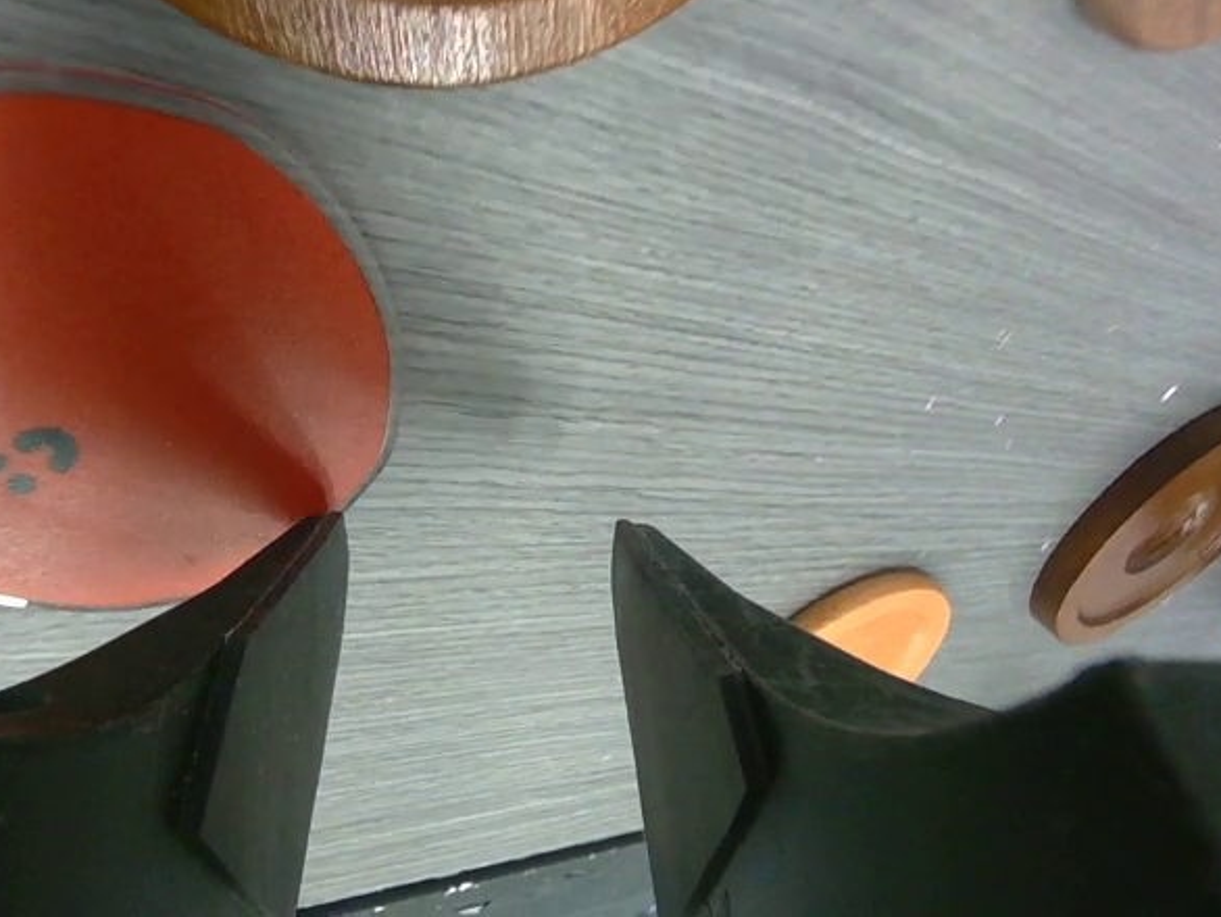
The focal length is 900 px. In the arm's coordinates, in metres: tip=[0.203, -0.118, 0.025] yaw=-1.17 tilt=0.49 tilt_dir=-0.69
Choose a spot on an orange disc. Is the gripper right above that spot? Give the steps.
Orange disc: at (53, 365)
Spot straight below the gripper: (436, 474)
Gap right in the image ≈ -0.053 m
Gap up in the image ≈ 0.039 m
Image right, in the arm's axes = (cos(yaw), sin(yaw)) = (cos(-1.17), sin(-1.17)) = (0.390, -0.921)
Image up, in the arm's axes = (-sin(yaw), cos(yaw)) = (0.921, 0.390)
Move = gap right × image right + gap up × image up = -0.053 × (0.390, -0.921) + 0.039 × (0.921, 0.390) = (0.015, 0.064) m
New position = tip + move = (0.203, -0.118) + (0.015, 0.064) = (0.218, -0.054) m
Distance to move = √(0.015² + 0.064²) = 0.066 m
Lined up (within 0.02 m)? 0.066 ≥ 0.02, so no
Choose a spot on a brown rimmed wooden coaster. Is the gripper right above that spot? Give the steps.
Brown rimmed wooden coaster: at (444, 1)
Spot straight below the gripper: (436, 474)
Gap right in the image ≈ -0.002 m
Gap up in the image ≈ 0.081 m
Image right, in the arm's axes = (cos(yaw), sin(yaw)) = (cos(-1.17), sin(-1.17)) = (0.390, -0.921)
Image up, in the arm's axes = (-sin(yaw), cos(yaw)) = (0.921, 0.390)
Move = gap right × image right + gap up × image up = -0.002 × (0.390, -0.921) + 0.081 × (0.921, 0.390) = (0.074, 0.033) m
New position = tip + move = (0.203, -0.118) + (0.074, 0.033) = (0.277, -0.085) m
Distance to move = √(0.074² + 0.033²) = 0.081 m
Lined up (within 0.02 m)? 0.081 ≥ 0.02, so no
